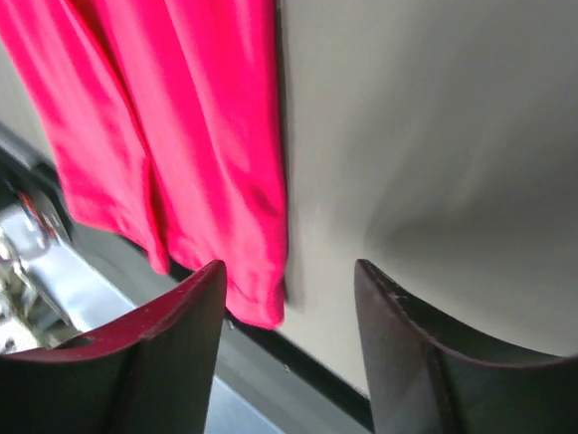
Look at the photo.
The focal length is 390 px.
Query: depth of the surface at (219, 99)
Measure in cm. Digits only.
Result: 14.3
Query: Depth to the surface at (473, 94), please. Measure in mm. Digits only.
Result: 98
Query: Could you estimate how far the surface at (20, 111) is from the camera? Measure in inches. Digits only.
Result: 12.7
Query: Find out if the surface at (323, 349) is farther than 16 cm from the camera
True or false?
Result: true
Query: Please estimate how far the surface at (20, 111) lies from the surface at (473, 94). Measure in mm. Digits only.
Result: 355
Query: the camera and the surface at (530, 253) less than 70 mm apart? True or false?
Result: false
